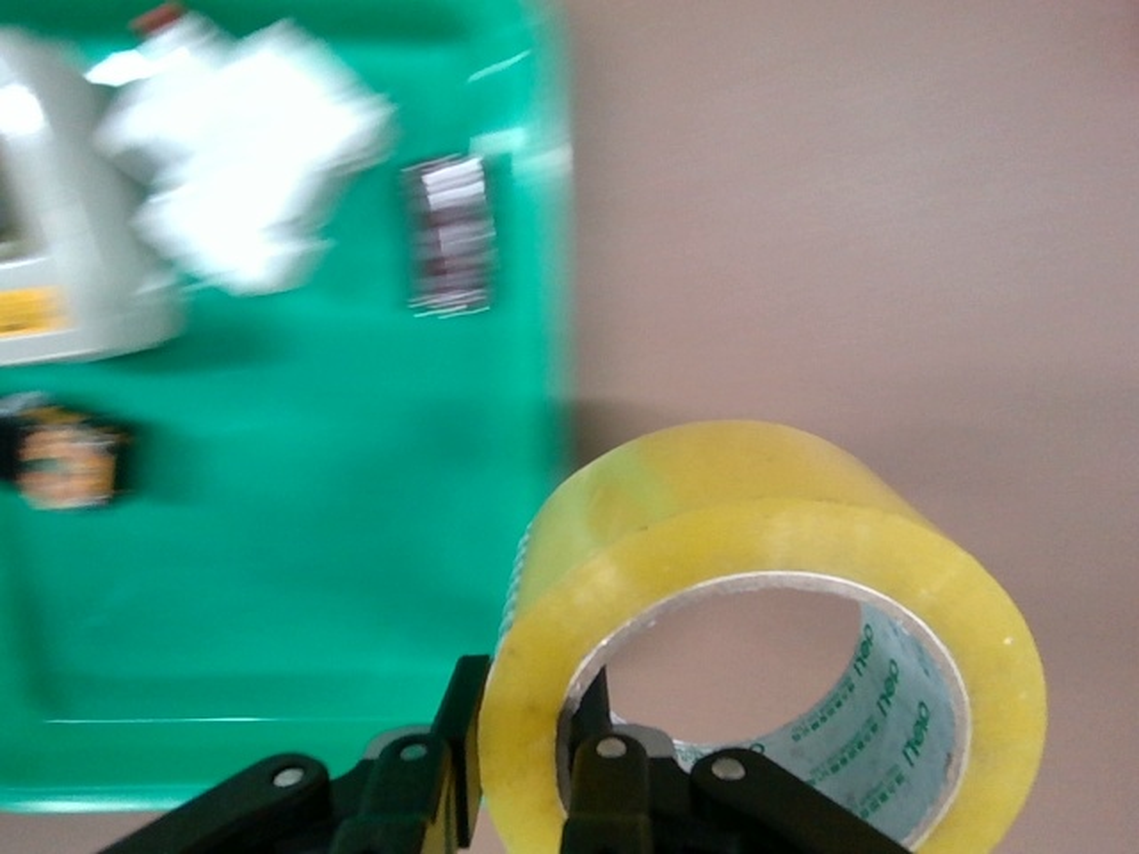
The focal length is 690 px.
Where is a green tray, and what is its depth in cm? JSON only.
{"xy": [349, 458], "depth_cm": 27.7}
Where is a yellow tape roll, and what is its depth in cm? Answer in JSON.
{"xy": [922, 739], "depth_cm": 13.8}
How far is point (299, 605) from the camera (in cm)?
29.4
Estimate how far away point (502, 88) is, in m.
0.240
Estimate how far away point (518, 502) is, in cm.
27.5
